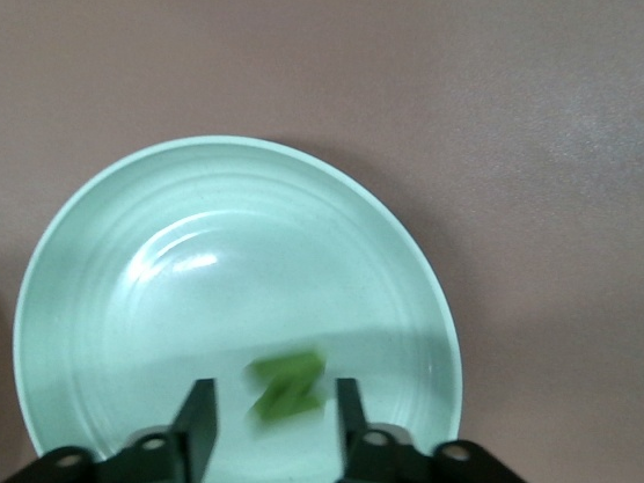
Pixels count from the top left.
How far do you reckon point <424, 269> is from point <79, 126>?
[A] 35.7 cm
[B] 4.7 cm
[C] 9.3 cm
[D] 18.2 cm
D
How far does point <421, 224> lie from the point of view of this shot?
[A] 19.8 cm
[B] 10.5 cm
A
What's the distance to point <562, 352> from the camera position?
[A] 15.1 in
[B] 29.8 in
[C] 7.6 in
C
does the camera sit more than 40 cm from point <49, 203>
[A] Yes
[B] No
B
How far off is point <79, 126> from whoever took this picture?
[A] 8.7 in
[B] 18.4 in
A
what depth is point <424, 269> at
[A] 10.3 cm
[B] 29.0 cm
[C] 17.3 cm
C
